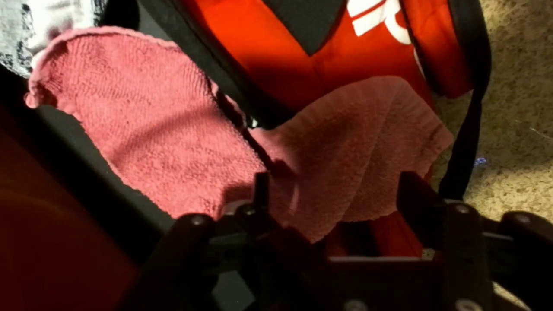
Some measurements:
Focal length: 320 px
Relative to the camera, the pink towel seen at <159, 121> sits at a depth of 19 centimeters.
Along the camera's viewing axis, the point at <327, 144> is 17 centimeters out.
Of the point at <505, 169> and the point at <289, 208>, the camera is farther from the point at <505, 169>.
